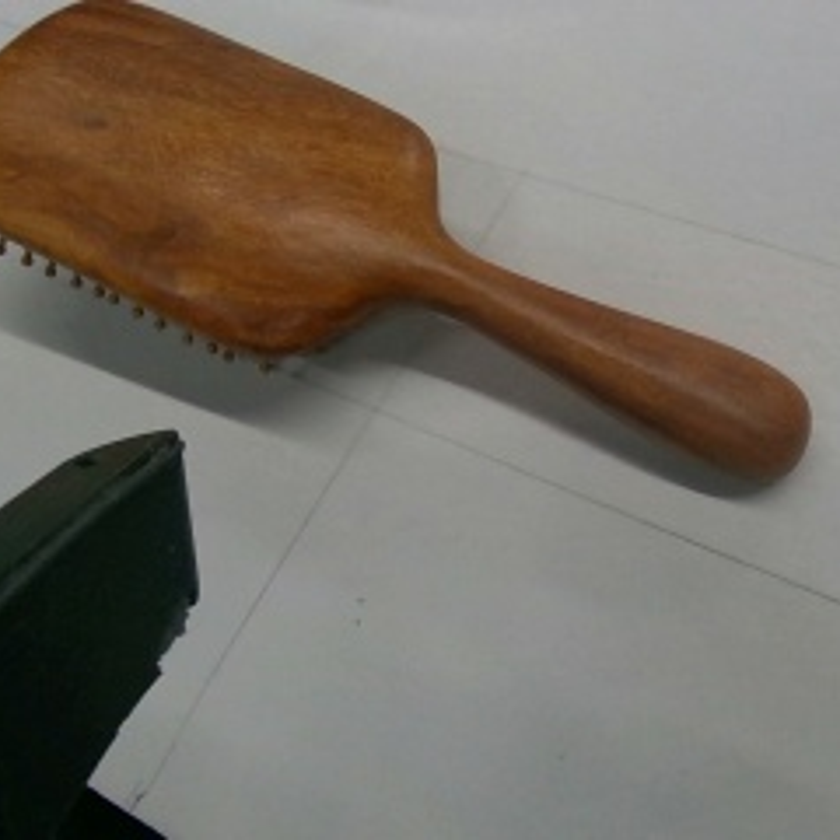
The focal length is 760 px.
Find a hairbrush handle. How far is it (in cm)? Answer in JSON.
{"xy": [701, 393], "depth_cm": 17.9}
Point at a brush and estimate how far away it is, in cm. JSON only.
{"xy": [180, 169], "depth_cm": 19.1}
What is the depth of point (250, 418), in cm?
21.0
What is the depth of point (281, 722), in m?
0.173
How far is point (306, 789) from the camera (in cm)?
16.6
